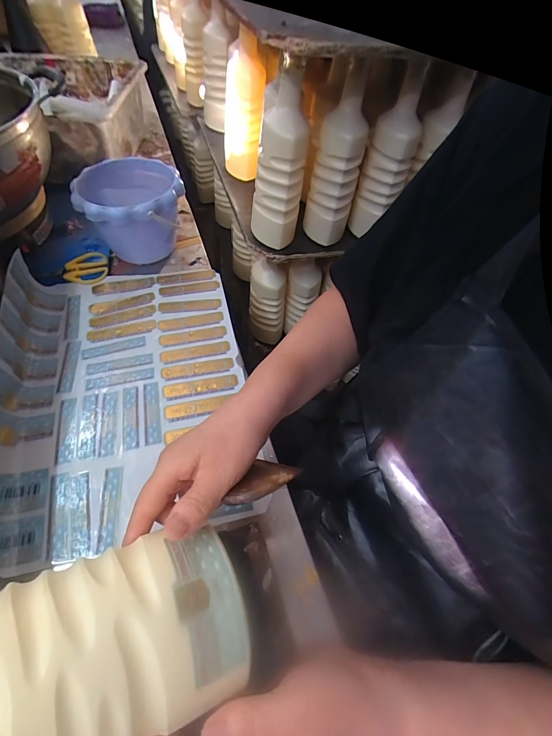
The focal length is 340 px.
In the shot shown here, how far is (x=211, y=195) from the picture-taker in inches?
47.05

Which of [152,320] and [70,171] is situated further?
[70,171]

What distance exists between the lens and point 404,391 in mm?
264

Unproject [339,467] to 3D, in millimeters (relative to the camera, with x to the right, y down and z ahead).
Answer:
(70, 110, 382)

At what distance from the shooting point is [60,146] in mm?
617

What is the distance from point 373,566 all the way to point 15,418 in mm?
429

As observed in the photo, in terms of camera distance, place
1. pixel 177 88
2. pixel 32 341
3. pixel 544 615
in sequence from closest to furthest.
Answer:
pixel 544 615
pixel 32 341
pixel 177 88

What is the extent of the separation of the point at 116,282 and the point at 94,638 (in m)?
0.473

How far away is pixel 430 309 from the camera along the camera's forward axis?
253mm

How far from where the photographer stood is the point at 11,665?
17.2 cm

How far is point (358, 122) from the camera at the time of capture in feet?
1.536

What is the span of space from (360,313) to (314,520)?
0.769ft

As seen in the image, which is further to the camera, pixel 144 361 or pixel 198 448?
pixel 144 361

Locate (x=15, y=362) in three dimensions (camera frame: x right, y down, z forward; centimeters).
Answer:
(-31.2, -0.7, 41.3)

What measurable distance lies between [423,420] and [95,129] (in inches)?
27.25

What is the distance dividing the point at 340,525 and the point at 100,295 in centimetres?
46.1

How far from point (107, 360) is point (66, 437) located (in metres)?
0.112

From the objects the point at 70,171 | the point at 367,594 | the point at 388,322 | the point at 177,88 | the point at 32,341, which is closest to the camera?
the point at 388,322

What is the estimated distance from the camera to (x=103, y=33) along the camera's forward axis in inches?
54.74

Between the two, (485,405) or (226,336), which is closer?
(485,405)

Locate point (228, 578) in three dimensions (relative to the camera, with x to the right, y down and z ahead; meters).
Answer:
(-0.032, 0.140, 0.229)

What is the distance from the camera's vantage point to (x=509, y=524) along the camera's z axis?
22.1cm

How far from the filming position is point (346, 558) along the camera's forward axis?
36.6cm
